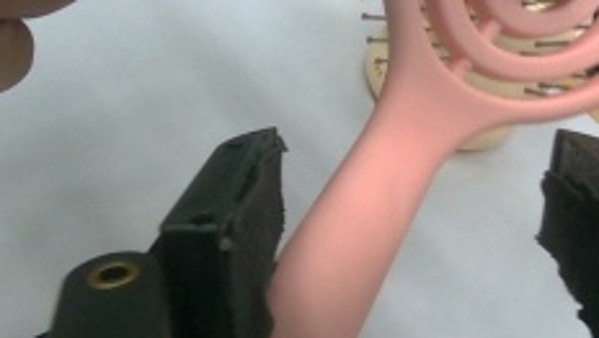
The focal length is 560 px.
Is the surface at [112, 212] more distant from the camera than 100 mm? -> Yes
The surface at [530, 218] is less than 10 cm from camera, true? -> No
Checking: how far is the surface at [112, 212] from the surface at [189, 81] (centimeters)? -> 8.8 cm
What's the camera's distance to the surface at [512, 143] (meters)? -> 0.345 m
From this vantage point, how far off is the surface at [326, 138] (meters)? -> 0.296 m
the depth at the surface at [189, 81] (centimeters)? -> 29.2 cm
